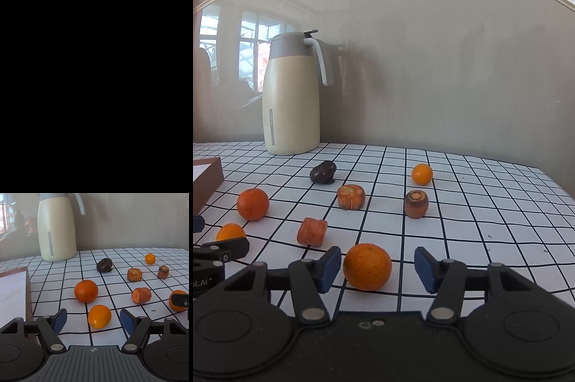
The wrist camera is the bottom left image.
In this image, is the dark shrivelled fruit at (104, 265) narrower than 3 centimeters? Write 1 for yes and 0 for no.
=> 0
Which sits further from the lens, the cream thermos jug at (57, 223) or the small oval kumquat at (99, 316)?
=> The cream thermos jug
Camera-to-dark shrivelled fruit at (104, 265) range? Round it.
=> About 31 centimeters
